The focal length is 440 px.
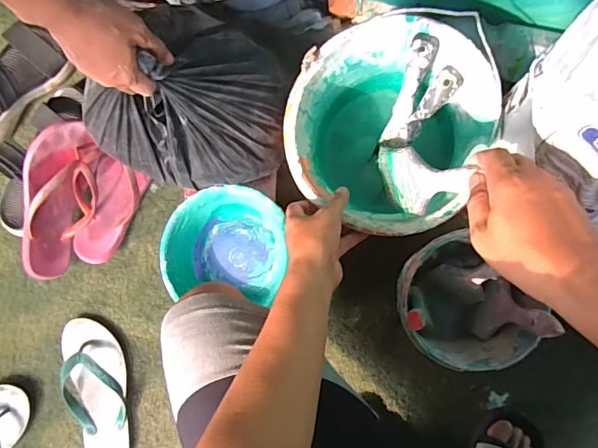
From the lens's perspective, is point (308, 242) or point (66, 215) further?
point (66, 215)

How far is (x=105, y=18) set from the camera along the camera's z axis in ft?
1.36

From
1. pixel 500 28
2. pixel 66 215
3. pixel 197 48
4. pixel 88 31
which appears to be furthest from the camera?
pixel 66 215

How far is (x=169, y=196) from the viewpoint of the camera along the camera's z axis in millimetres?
727

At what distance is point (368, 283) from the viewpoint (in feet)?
2.20

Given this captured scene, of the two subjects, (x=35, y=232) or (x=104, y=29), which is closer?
(x=104, y=29)

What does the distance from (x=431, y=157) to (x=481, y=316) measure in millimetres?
236

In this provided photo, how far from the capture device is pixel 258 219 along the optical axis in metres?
0.70

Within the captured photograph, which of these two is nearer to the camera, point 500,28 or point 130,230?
point 500,28

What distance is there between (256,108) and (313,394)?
1.193 ft

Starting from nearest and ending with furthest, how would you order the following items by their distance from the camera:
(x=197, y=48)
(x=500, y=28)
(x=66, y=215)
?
(x=197, y=48) < (x=500, y=28) < (x=66, y=215)

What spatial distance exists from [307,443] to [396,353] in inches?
13.82

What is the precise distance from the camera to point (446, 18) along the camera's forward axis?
1.797 feet

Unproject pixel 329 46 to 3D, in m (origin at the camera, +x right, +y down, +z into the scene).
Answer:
(0.035, -0.204, 0.557)

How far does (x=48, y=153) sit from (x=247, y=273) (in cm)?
33.9

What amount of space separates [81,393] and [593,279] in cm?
74.4

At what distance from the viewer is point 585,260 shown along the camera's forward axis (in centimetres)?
30.5

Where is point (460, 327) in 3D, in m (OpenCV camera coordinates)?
(0.236, 0.155, 0.641)

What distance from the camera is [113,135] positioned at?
1.952ft

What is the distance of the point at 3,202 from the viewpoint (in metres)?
0.73

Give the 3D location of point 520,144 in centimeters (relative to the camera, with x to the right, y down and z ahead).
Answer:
(23.3, -7.9, 48.9)

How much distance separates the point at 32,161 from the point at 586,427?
0.89 m

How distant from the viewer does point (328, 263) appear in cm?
44.9
